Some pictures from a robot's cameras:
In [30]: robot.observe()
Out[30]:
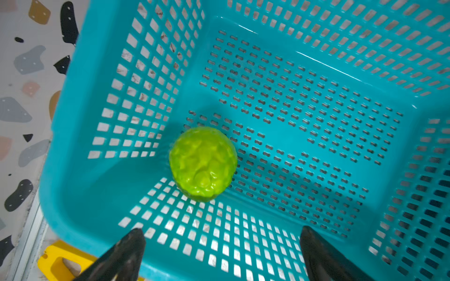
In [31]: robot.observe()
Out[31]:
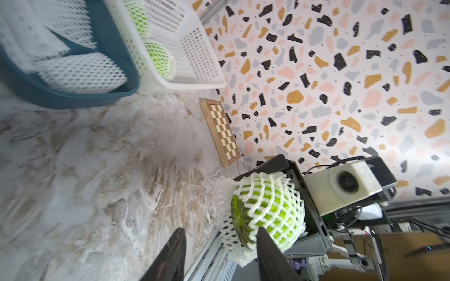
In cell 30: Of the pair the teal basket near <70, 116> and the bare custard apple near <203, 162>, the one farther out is the bare custard apple.
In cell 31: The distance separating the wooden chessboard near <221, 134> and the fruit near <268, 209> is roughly forty-five centimetres.
